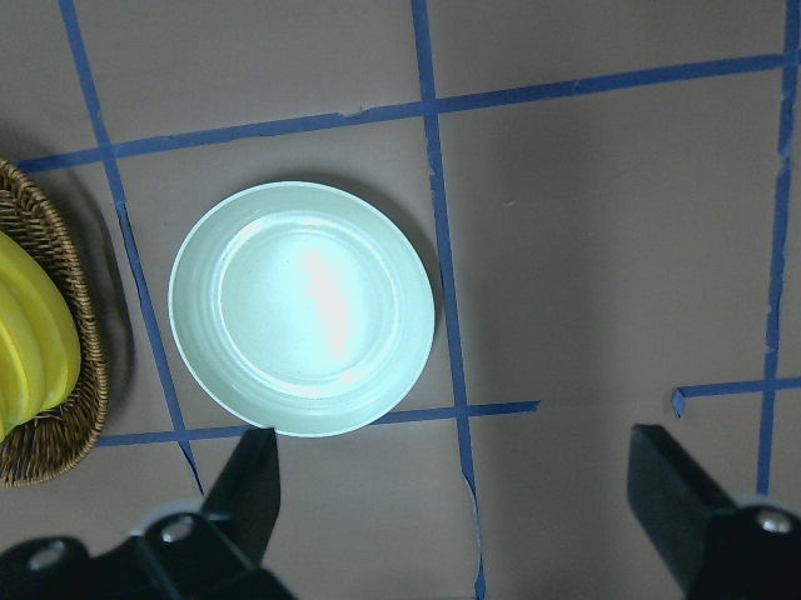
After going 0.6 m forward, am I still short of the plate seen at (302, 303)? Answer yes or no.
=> No.
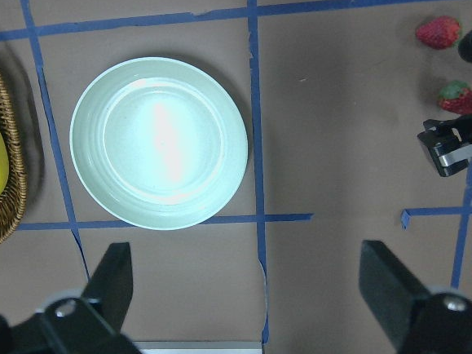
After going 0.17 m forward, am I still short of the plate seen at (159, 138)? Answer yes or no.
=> Yes.
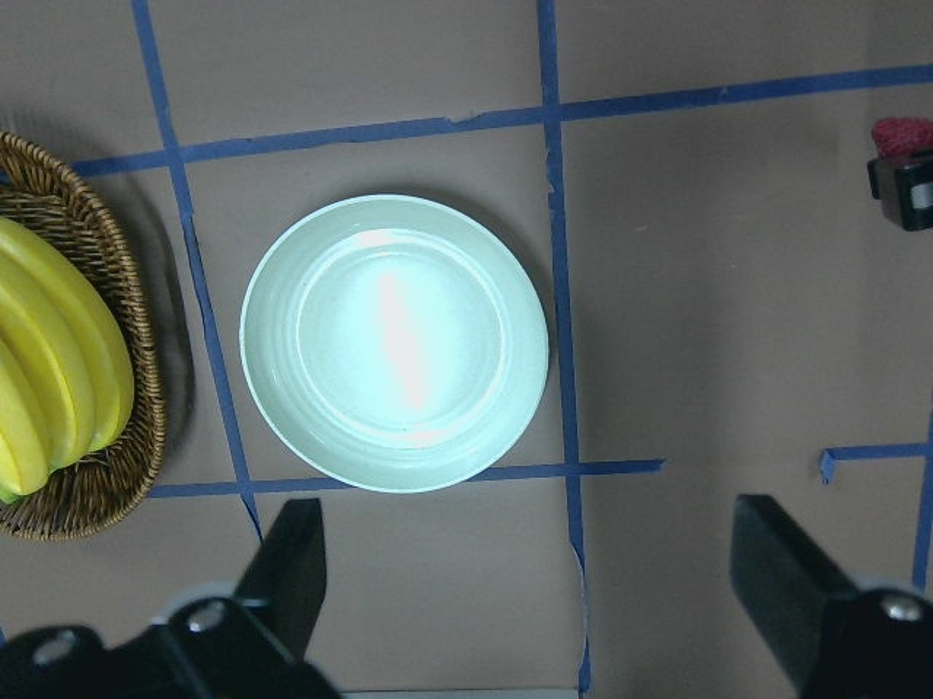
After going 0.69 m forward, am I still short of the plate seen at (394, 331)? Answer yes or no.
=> No.
